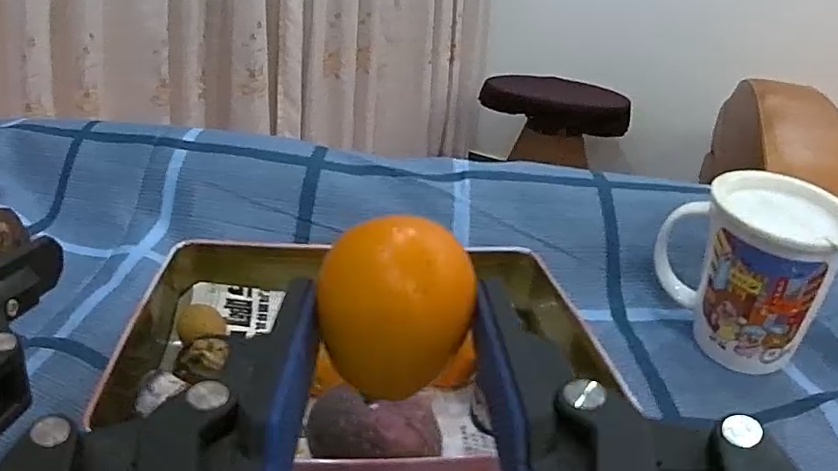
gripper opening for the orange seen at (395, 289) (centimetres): 3.2
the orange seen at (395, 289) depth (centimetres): 10.3
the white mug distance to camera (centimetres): 21.6
